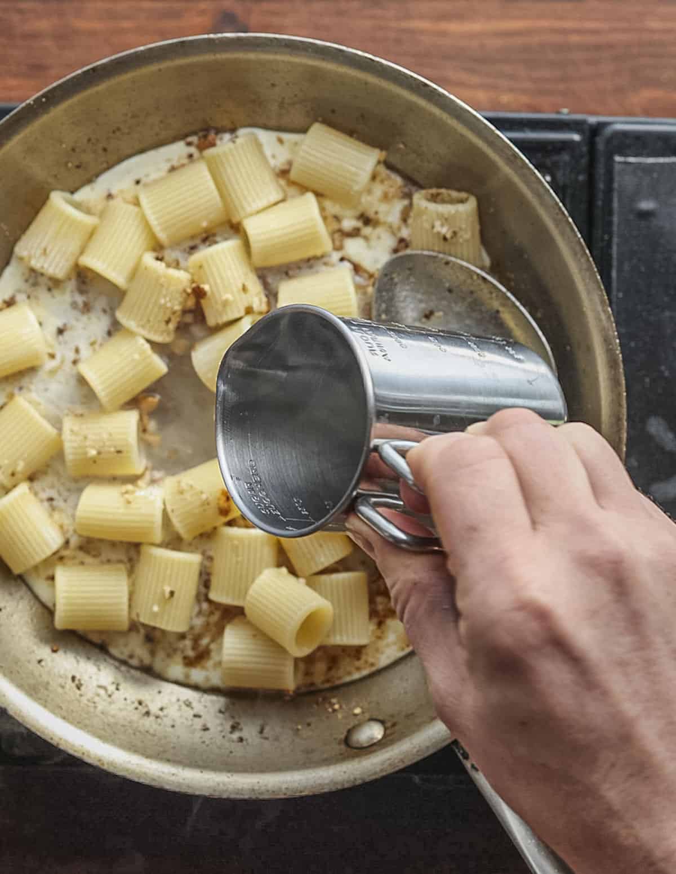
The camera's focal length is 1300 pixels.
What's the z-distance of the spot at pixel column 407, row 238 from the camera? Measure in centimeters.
Roughly 54cm.
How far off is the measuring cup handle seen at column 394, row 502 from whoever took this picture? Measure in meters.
That's 0.38m.
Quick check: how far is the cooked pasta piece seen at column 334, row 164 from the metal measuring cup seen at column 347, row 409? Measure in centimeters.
Approximately 14cm.
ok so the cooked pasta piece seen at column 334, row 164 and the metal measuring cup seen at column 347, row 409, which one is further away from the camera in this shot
The cooked pasta piece is further away.
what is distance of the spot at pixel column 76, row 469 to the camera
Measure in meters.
Its depth is about 0.52m.
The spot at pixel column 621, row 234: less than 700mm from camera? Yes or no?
Yes.
